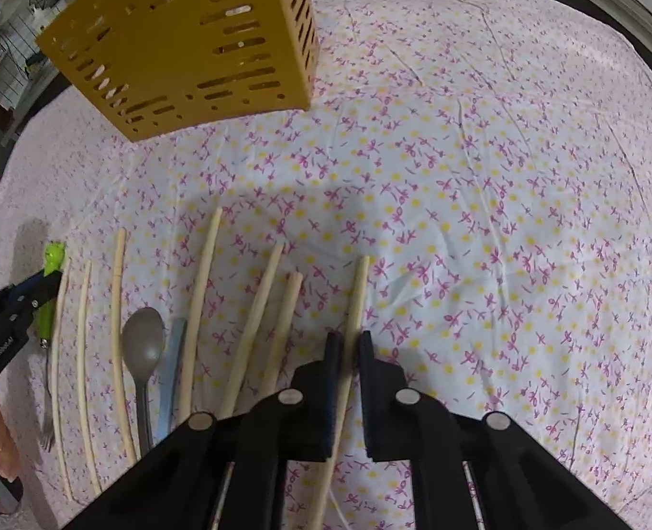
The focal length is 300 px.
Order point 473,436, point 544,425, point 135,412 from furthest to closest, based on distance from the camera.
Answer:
point 135,412 > point 544,425 > point 473,436

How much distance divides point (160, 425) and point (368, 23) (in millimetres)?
312

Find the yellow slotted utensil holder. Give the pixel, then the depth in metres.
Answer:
[192, 45], 0.110 metres

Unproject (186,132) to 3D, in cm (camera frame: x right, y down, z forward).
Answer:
(-9.8, -9.1, 17.4)

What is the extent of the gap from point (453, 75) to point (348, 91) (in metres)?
0.073

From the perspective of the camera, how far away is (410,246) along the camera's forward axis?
132 mm

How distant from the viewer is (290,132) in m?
0.158

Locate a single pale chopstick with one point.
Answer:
[358,294]

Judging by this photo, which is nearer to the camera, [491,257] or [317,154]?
[491,257]

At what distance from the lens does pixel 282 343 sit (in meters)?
0.130

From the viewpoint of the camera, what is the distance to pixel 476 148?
13.9cm

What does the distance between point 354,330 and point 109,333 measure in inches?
6.06

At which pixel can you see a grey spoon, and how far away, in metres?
(142, 332), 0.141 metres

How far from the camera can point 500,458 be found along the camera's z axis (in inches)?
2.03

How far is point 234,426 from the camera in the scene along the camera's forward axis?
75 mm

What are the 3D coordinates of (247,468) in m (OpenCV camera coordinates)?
(-0.019, 0.047, 0.054)

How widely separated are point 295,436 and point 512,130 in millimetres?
188

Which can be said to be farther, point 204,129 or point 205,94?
point 204,129

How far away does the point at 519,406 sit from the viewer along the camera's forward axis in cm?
10.5

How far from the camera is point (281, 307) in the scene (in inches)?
5.30
